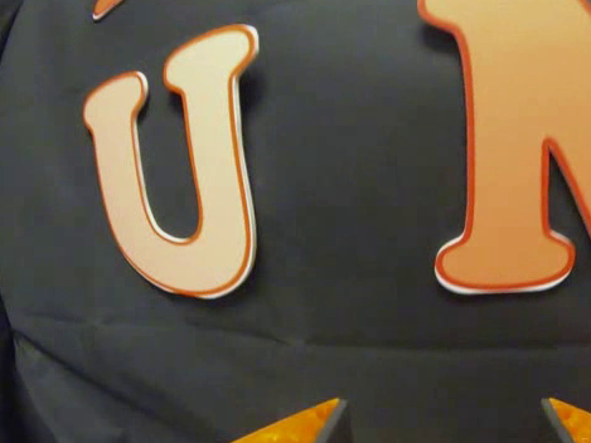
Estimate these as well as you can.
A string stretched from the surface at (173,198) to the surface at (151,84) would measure 15.9 cm.
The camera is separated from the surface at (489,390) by 35.2 cm.
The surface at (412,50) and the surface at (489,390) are 39.0 cm apart.
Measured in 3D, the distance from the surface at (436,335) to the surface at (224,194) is 26.7 cm.
